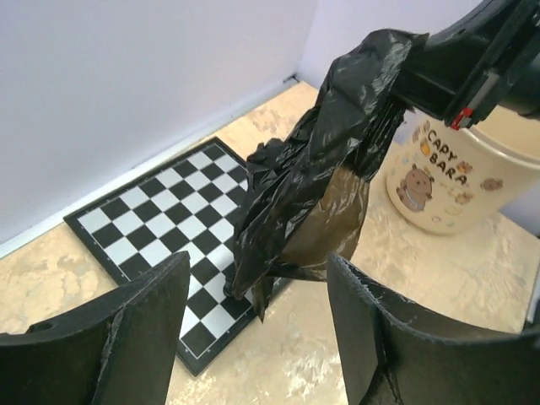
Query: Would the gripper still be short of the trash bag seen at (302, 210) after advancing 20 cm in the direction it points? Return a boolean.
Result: false
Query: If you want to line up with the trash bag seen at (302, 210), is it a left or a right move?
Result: right
